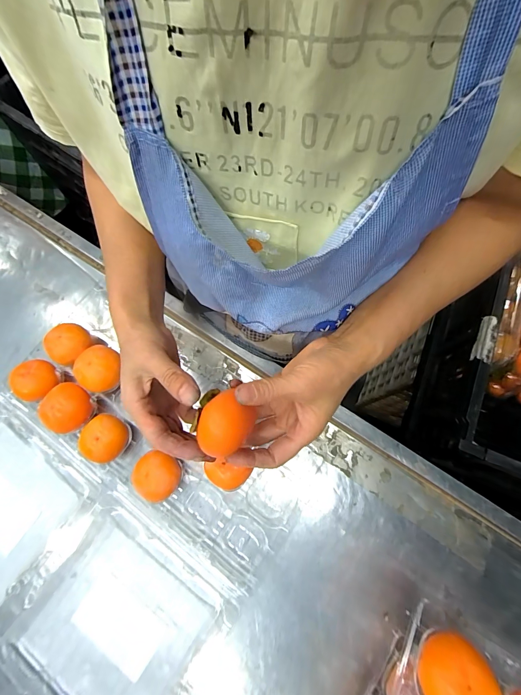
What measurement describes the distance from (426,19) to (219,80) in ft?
0.296

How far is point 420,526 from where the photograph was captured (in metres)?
0.371

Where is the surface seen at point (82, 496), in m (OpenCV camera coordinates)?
(-0.226, 0.188, 0.384)

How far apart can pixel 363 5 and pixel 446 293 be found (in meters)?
0.213

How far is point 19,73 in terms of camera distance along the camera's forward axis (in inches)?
8.82

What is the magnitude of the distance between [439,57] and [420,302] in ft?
0.561

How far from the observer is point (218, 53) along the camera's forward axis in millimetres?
140

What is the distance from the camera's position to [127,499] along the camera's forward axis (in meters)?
0.372

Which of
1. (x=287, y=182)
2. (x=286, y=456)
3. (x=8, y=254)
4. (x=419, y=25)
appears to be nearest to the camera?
(x=419, y=25)

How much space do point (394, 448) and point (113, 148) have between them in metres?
0.419

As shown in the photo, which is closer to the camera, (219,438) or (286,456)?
(219,438)

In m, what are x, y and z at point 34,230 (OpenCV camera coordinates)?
(-0.380, -0.197, 0.509)

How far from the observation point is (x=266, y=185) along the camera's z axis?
191 millimetres

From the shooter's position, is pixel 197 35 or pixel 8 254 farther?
pixel 8 254

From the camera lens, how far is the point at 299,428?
25.1 cm

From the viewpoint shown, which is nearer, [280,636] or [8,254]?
[280,636]

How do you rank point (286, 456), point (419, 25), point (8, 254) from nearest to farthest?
1. point (419, 25)
2. point (286, 456)
3. point (8, 254)

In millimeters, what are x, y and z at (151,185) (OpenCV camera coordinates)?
(-74, -111, 207)

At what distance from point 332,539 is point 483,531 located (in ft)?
0.605

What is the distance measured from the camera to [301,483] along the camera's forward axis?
0.389 m

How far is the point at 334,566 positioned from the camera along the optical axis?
0.359 meters

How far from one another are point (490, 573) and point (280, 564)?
0.248 metres

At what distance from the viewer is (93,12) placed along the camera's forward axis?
0.496 ft
